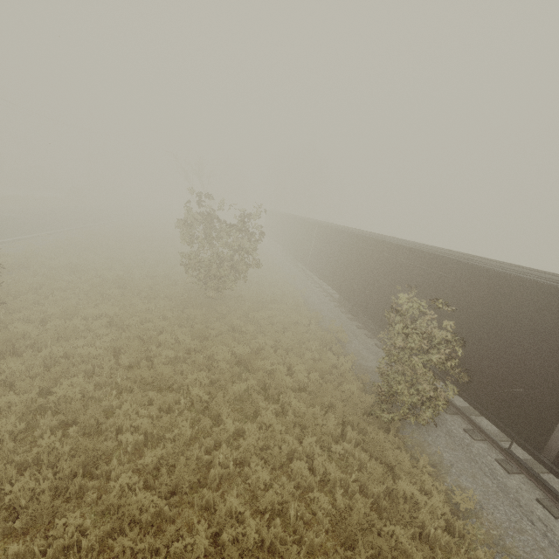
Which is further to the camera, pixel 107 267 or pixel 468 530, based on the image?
pixel 107 267

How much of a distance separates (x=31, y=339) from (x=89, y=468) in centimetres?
547

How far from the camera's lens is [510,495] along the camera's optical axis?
652cm

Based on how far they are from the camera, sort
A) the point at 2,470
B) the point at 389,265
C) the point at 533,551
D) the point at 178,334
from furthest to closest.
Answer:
the point at 389,265 > the point at 178,334 > the point at 533,551 > the point at 2,470

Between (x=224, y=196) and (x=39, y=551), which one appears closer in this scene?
(x=39, y=551)

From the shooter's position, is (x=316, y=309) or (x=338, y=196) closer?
(x=316, y=309)

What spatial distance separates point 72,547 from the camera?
434 centimetres

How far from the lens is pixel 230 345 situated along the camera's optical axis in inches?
427

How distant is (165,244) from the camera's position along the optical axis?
26.3 metres

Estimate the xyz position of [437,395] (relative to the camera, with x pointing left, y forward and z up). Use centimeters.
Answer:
(-464, 823, -341)

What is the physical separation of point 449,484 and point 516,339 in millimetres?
3882

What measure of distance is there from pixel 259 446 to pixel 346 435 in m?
2.83

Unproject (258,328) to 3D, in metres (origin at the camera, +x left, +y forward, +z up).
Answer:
(1.01, 13.25, -2.34)

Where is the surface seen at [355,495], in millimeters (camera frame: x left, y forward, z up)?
(-1620, 5992, -4635)

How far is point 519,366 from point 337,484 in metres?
5.14

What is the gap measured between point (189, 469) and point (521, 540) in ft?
22.2

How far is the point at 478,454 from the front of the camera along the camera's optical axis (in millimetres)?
7535

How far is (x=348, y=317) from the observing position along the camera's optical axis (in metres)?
16.2

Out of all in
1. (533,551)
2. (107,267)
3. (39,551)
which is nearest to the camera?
(39,551)

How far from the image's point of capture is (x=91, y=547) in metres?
4.36

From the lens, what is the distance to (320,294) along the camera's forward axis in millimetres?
20031

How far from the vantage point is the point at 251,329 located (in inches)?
481

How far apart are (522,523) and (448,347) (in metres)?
3.76
